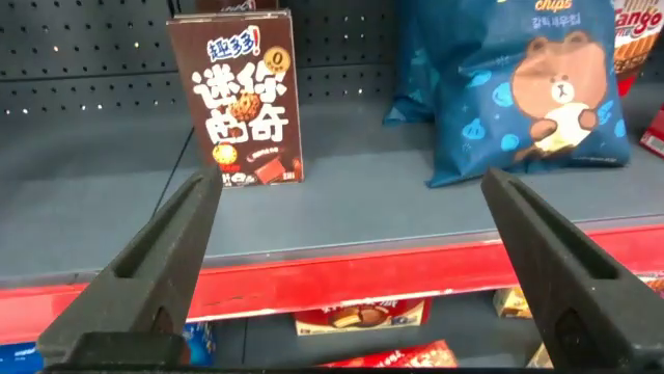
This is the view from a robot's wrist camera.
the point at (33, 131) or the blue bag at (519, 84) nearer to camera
blue bag at (519, 84)
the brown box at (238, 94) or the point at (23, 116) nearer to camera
brown box at (238, 94)
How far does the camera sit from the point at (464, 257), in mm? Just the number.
273
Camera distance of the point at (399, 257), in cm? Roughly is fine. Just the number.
27
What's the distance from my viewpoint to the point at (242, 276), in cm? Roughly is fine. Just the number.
26
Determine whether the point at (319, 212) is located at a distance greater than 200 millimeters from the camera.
yes
